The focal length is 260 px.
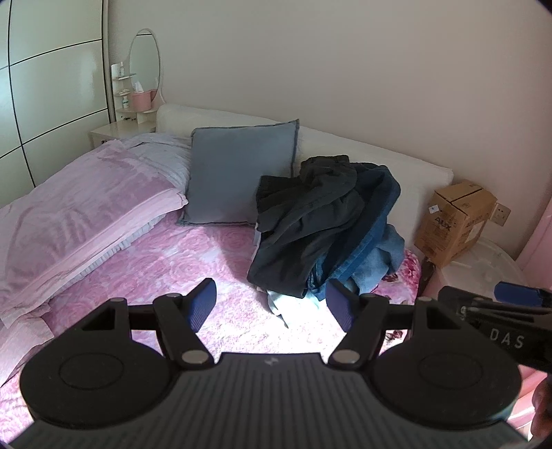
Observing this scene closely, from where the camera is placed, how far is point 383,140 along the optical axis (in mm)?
931

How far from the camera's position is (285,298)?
614 mm

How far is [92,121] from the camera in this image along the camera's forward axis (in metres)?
1.650

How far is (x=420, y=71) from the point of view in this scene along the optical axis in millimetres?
717

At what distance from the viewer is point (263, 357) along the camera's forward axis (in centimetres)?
6.1

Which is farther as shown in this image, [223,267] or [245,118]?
[245,118]

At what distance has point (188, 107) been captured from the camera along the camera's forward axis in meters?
1.253

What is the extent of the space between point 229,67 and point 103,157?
0.742m

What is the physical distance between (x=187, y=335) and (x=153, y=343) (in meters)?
0.580

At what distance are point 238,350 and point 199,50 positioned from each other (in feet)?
4.528

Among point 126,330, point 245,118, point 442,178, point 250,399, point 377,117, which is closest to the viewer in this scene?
point 250,399

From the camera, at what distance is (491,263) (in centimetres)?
74.7

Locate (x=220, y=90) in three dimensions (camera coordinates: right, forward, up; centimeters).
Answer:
(-25.8, 120.5, 67.1)

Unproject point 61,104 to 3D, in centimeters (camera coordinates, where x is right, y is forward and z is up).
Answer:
(-159.4, 133.9, 89.0)

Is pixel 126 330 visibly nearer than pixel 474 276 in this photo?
Yes

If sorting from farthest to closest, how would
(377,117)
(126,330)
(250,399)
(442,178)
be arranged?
1. (377,117)
2. (442,178)
3. (126,330)
4. (250,399)

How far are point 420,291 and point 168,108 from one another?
5.078ft

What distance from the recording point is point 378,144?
0.951 metres

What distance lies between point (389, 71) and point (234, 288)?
3.046 ft

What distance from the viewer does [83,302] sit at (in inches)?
23.38

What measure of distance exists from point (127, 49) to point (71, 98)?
23.07 inches

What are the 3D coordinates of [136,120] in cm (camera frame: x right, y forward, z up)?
(-100.7, 165.5, 75.6)
